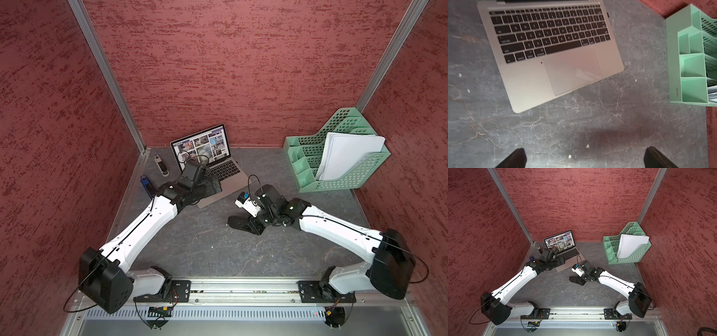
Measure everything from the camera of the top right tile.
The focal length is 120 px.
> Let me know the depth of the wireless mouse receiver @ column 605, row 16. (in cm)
Roughly 36.7 centimetres.
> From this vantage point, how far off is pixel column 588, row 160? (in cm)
Roughly 30.3 centimetres.
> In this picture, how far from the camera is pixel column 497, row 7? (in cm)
Roughly 25.4 centimetres.
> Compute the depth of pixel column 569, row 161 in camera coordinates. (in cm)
Roughly 28.5 centimetres.
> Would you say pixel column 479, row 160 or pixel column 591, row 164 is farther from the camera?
Pixel column 591, row 164.
